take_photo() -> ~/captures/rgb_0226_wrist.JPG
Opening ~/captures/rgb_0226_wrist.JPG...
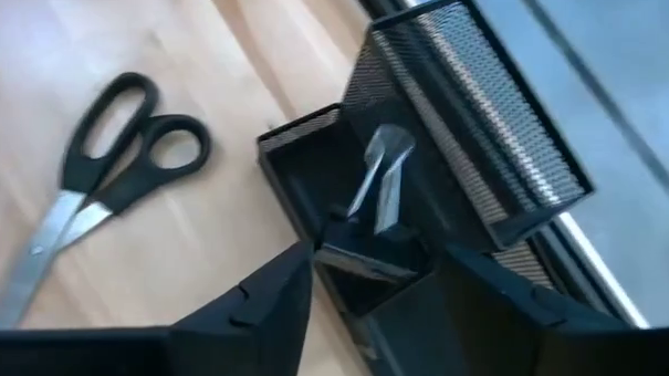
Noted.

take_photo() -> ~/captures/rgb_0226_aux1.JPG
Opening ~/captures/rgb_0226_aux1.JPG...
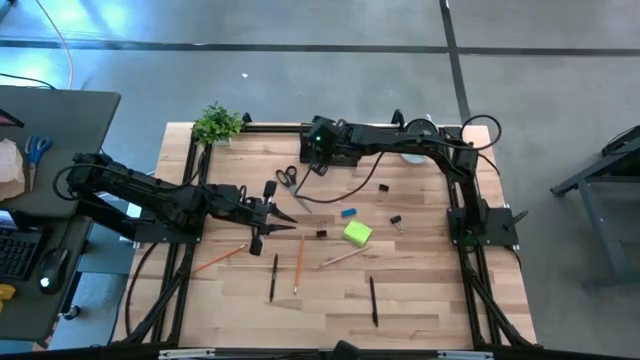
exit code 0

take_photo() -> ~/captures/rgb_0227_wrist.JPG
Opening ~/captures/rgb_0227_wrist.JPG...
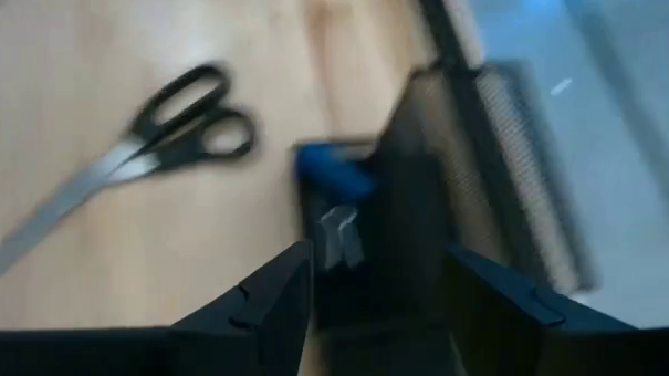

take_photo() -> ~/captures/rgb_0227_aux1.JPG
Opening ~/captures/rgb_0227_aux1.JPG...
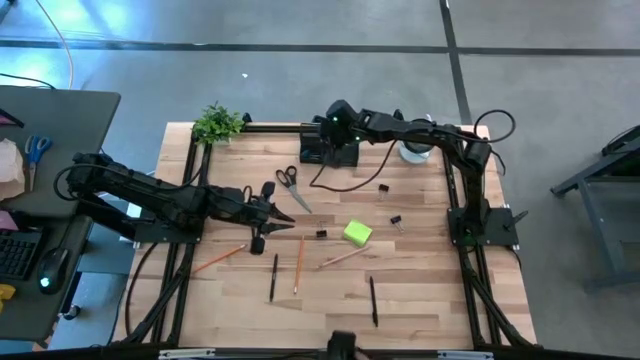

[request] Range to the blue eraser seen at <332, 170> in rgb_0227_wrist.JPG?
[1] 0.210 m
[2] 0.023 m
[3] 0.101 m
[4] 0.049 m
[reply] [1]
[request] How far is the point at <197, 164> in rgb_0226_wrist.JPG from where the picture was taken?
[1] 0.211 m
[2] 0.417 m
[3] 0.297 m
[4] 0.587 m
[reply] [1]
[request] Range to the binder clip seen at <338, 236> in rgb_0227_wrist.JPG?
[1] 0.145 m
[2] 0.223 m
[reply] [2]
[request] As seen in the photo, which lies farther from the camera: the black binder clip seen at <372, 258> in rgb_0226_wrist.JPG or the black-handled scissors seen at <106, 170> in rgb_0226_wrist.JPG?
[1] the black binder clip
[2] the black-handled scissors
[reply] [2]
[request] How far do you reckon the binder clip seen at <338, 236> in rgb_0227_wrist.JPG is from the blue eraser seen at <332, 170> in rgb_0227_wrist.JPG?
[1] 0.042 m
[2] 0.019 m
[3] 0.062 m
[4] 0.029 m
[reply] [1]
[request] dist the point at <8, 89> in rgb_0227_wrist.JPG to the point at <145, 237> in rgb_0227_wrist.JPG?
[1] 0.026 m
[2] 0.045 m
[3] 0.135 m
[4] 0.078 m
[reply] [3]
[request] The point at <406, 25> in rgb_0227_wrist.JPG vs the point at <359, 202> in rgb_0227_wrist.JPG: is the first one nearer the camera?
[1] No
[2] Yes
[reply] [1]
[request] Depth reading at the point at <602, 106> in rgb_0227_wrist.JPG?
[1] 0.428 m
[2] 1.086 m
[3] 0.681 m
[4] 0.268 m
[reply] [2]
